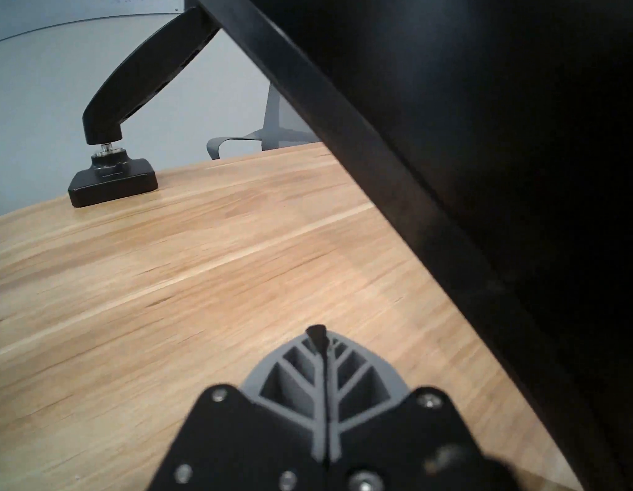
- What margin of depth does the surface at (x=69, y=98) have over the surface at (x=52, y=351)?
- approximately 102.4 cm
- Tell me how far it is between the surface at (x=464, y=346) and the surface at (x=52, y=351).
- approximately 19.9 cm
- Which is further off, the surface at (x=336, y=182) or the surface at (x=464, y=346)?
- the surface at (x=336, y=182)
